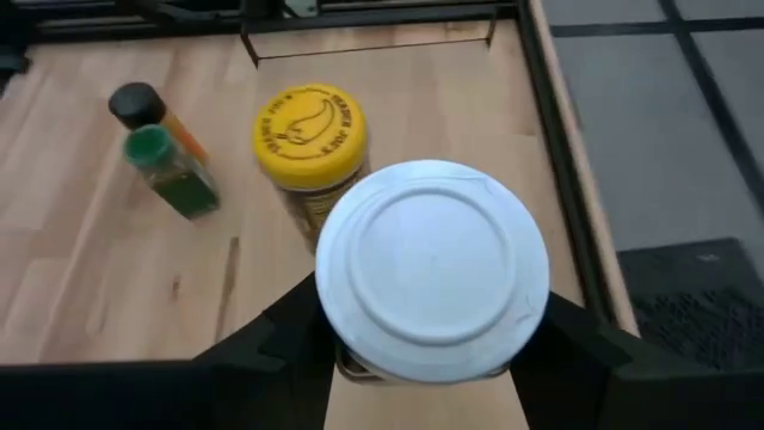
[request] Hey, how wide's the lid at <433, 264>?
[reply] 43 millimeters
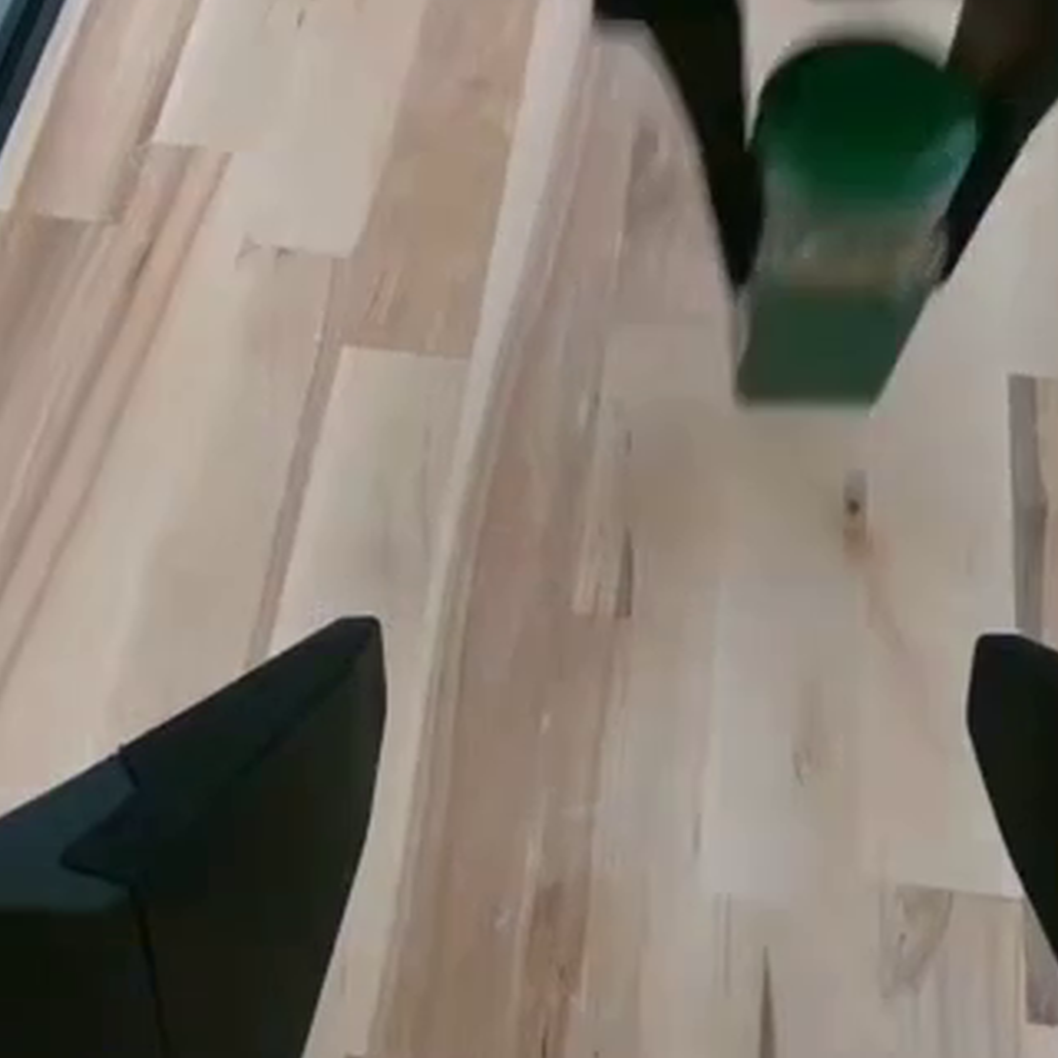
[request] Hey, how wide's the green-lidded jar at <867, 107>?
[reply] 38 millimeters
